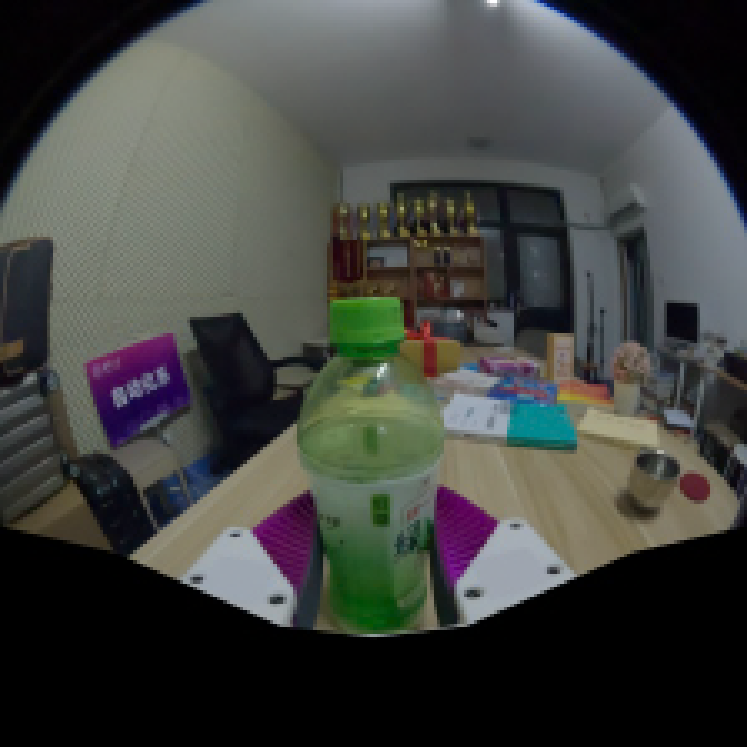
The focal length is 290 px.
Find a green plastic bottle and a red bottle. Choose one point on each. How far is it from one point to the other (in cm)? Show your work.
Green plastic bottle: pixel (368, 468), depth ≈ 9.1 cm
Red bottle: pixel (428, 351), depth ≈ 84.1 cm
Difference across the image ≈ 18.1 cm
Depth difference = 84.1 − 9.1 = 75.0 cm
Distance = √(difference across the image² + depth difference²) = √(18.1² + 75.0²) = 77.2 cm
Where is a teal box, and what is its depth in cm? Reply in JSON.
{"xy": [541, 425], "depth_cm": 45.3}
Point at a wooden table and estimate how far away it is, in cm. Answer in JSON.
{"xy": [535, 508], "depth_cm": 26.3}
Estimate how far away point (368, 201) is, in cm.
314.4
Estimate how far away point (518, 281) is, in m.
3.078
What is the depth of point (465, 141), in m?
2.374
